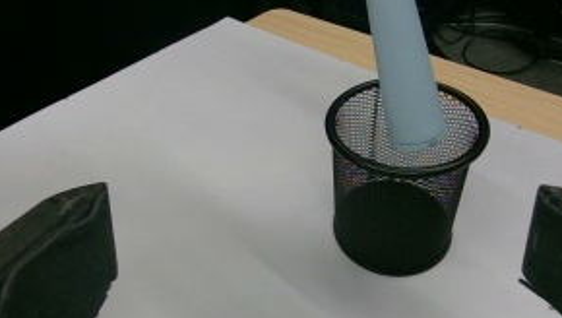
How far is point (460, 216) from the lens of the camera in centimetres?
30.8

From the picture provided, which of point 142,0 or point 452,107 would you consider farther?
point 142,0

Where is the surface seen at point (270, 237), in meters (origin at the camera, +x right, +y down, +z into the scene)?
(-0.008, 0.058, 0.311)

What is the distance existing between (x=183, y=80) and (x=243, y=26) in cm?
13.7

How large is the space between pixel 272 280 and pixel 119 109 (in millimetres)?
272

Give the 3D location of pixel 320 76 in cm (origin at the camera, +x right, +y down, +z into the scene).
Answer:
(4.3, -9.0, 46.3)

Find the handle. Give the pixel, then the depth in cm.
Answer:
(402, 45), 19.1 cm

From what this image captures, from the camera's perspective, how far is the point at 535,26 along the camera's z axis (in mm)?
1473

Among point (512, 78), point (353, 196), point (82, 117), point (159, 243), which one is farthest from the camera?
point (512, 78)

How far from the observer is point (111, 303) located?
28.2cm

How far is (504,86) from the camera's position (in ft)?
1.480

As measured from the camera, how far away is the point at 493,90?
449 mm

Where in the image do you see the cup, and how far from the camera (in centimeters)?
(405, 192), 22.5 centimeters

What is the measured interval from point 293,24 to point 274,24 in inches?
1.11

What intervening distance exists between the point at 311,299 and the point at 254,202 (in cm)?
9.6

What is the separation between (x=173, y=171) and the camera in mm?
373

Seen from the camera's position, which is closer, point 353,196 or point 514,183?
point 353,196

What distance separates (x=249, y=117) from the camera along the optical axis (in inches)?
16.57

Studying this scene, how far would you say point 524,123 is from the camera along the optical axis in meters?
0.406
